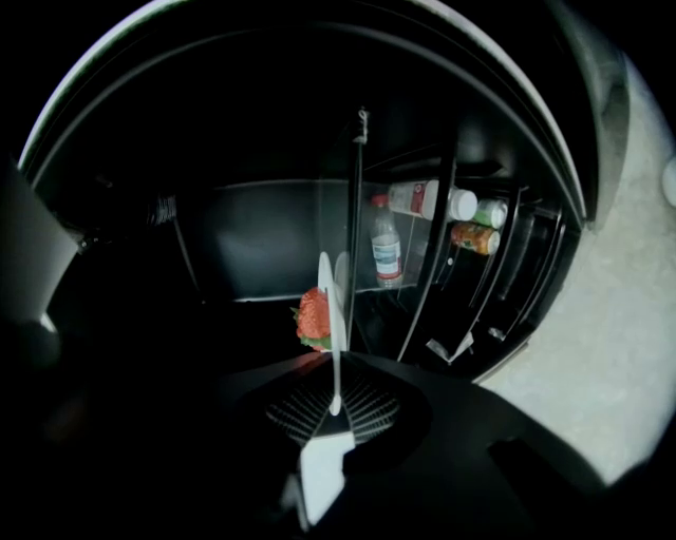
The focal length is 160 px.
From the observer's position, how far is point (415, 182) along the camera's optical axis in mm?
229

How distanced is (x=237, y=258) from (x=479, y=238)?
0.559m

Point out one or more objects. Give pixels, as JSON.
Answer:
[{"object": "plate", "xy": [335, 307]}, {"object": "water bottle", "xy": [388, 249]}, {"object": "strawberry", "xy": [313, 316]}]

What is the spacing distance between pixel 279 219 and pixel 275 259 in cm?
9.0

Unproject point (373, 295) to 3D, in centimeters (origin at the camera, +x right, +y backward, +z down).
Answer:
(9.2, -41.6, 6.6)

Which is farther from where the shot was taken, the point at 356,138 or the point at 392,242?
the point at 392,242

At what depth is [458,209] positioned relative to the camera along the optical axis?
17.5cm

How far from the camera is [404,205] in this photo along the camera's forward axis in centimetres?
27.0

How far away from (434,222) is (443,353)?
287mm

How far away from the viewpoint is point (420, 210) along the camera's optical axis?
228mm

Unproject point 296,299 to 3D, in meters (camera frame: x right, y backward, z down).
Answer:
(-0.106, -0.387, 0.069)

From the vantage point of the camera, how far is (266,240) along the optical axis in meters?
0.322

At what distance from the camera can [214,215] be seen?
10.92 inches

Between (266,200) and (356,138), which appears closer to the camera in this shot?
(356,138)

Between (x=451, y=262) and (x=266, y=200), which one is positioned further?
(x=451, y=262)

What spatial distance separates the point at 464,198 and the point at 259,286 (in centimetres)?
42.9

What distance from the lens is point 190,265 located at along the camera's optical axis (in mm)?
308

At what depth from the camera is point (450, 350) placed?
260 mm
